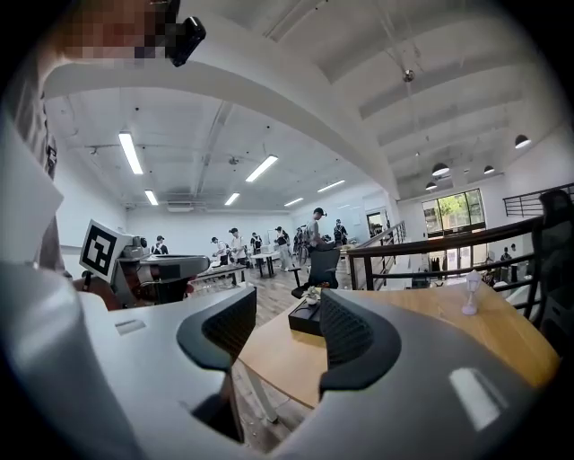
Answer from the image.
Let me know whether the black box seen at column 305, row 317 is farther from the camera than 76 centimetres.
no
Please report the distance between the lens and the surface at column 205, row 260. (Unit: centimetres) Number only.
19.9
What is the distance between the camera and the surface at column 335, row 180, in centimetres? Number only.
576.5
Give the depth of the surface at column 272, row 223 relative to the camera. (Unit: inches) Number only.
273.3
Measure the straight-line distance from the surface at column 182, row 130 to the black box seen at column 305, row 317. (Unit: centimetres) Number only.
348.5
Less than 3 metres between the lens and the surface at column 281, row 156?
no
